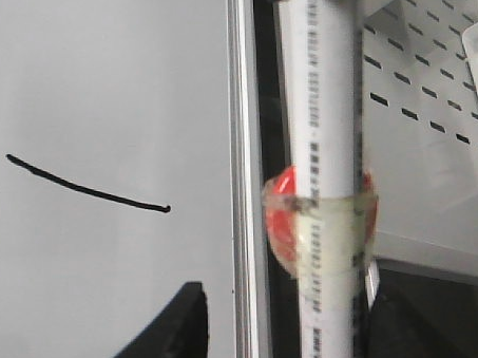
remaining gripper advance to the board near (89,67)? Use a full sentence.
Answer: The along-axis distance from the fingertips to the board works out to 15.8 centimeters.
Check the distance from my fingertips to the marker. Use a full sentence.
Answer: From the fingertips, the distance to the marker comes to 3.4 centimeters.
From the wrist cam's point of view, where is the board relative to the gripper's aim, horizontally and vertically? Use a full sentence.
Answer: Lining the jaws up with the board requires a translation of 9.4 centimeters left and 3.1 centimeters up.
